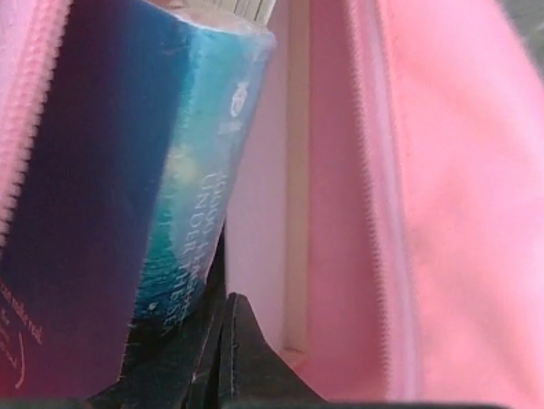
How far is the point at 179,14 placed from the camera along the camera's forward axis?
96 mm

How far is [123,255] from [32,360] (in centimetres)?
4.0

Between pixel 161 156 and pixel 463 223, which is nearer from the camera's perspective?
pixel 161 156

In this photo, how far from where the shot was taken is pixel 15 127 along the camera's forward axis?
0.287 ft

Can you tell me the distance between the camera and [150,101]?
0.099 metres

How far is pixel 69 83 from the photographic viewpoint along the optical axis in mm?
106

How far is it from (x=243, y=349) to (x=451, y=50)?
0.084 meters

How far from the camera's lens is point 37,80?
89mm

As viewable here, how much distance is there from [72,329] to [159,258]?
28 millimetres

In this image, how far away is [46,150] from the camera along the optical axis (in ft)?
0.362

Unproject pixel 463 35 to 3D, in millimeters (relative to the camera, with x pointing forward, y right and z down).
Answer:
(130, 44, -39)

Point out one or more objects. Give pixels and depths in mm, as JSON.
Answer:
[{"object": "blue book", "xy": [141, 186], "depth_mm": 103}]

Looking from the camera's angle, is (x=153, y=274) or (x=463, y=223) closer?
(x=153, y=274)

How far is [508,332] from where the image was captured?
131 mm

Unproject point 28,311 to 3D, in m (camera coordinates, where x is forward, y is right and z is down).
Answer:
(0.120, -0.056, 0.024)

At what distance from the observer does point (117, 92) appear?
10.1 cm

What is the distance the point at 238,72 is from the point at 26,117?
0.123ft
